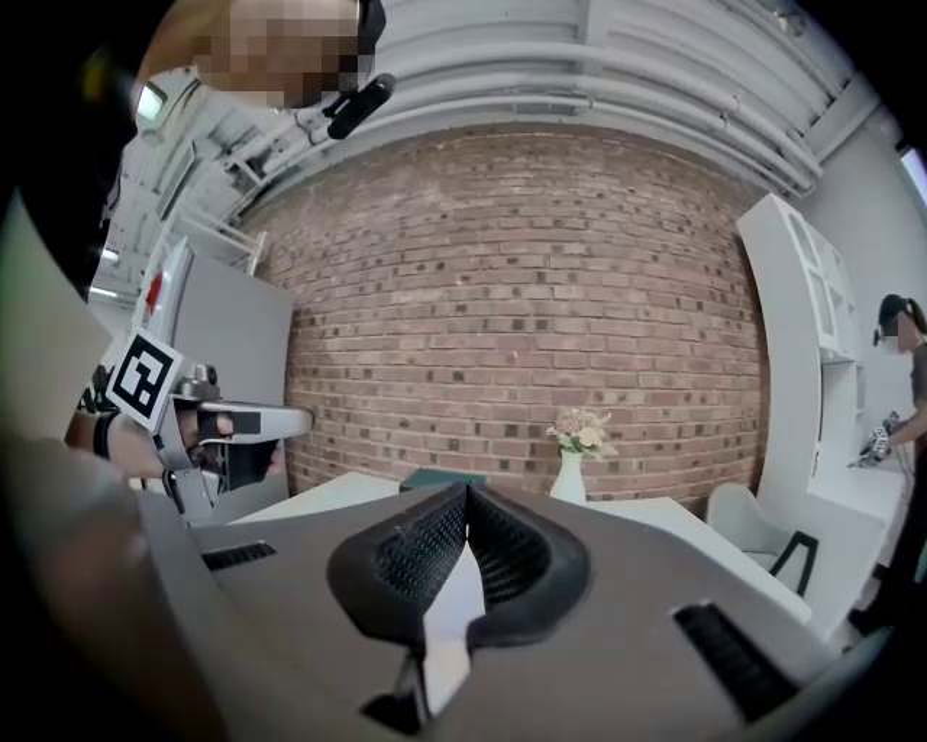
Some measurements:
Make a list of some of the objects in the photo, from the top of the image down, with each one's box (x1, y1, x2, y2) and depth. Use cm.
1. white flower vase: [550, 451, 587, 504], 53.6 cm
2. green box: [400, 468, 487, 493], 68.6 cm

